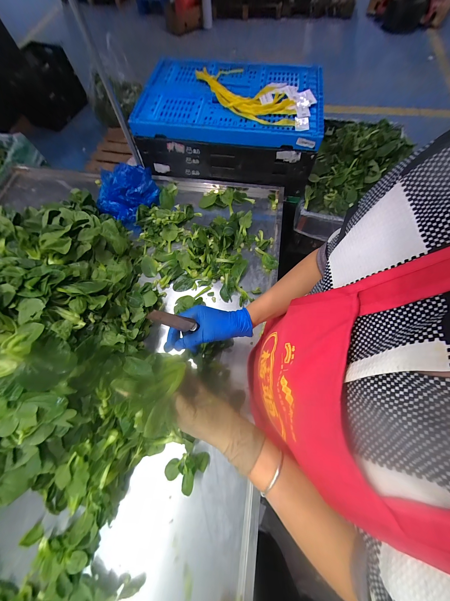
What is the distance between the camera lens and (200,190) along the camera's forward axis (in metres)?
0.74

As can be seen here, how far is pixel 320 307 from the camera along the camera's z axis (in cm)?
22.8

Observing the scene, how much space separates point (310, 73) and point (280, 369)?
876mm

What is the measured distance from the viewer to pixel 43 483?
16.75 inches

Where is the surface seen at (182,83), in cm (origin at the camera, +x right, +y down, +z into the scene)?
(-13.8, -70.0, 66.2)

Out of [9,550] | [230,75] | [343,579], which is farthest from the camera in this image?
[230,75]

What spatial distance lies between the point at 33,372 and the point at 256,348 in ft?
1.36

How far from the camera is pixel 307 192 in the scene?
71.5cm

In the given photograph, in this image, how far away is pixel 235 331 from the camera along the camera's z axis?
1.206ft

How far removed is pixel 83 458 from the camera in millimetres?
436

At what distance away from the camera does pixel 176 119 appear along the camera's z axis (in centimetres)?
61.2

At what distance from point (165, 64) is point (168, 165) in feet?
1.22

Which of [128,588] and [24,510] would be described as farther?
[24,510]

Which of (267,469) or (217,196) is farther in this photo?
(217,196)

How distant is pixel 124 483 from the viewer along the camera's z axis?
0.45 meters

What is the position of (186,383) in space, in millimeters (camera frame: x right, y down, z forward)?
(-74, 161, 395)

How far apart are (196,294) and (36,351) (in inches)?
15.03

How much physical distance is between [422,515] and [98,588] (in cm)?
61.1

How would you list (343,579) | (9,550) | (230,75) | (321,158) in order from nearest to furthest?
(343,579), (9,550), (230,75), (321,158)

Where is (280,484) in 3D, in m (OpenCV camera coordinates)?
(0.078, 0.259, 0.289)

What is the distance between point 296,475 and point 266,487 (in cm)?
4.6

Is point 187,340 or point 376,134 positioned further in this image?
point 376,134

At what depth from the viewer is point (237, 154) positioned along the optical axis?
24.81 inches
